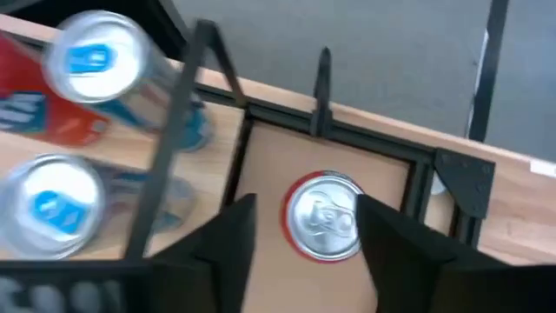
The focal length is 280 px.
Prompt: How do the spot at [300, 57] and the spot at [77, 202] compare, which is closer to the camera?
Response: the spot at [77, 202]

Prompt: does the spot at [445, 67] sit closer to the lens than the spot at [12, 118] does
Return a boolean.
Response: false

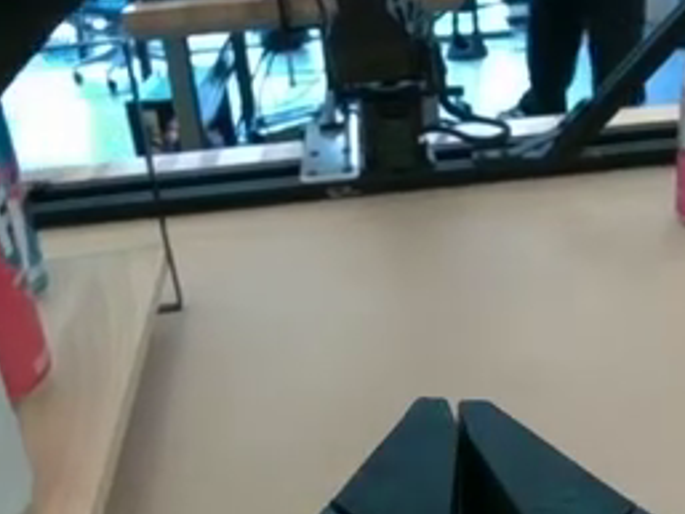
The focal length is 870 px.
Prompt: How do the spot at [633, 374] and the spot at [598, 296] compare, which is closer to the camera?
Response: the spot at [633, 374]

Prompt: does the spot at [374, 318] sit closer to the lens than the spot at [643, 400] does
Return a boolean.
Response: false

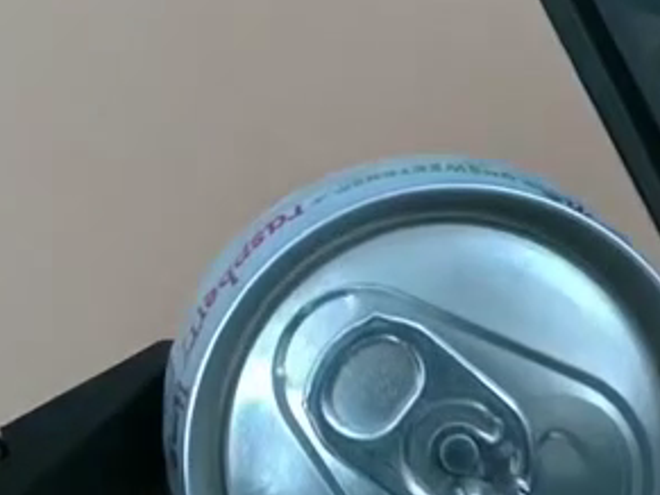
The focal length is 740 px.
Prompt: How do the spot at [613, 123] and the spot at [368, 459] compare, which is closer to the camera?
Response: the spot at [368, 459]

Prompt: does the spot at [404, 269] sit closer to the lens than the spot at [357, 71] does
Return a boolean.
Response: true

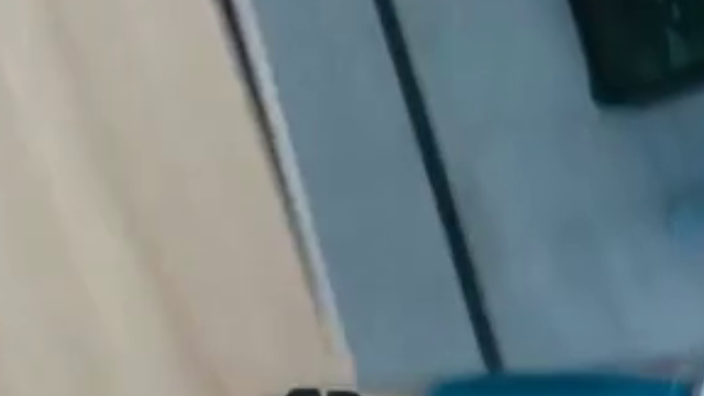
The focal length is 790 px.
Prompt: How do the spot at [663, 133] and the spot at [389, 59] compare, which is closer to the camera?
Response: the spot at [389, 59]

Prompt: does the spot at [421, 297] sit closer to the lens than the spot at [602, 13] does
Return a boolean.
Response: true

